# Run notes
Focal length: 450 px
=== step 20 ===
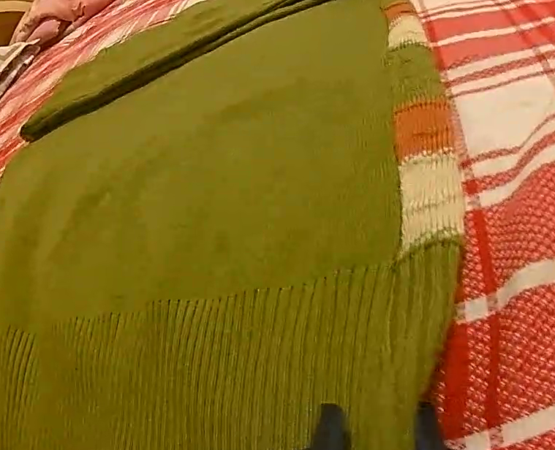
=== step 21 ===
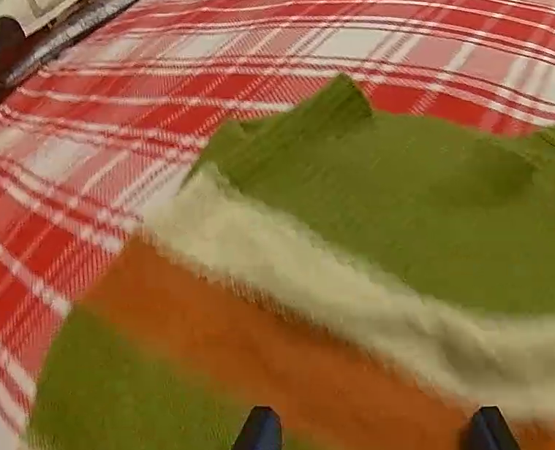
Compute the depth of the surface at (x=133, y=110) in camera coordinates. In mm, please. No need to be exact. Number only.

336

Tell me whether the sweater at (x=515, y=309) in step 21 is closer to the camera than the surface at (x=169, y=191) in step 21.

Yep.

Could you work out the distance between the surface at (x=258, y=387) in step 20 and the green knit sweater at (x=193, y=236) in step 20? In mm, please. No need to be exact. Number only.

81

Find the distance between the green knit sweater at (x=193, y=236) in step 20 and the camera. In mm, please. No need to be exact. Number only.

195

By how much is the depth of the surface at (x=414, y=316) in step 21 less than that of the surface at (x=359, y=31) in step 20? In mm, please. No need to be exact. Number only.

131

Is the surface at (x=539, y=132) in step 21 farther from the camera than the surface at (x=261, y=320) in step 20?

Yep.

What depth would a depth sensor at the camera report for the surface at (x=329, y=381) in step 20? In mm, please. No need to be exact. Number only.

124

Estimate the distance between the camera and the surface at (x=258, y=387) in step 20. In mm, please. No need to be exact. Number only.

135

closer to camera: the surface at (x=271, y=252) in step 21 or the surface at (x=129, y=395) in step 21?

surface at (x=129, y=395) in step 21

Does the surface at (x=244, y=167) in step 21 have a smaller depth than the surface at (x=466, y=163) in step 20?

Nope.

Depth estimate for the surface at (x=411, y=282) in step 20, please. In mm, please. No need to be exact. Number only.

128

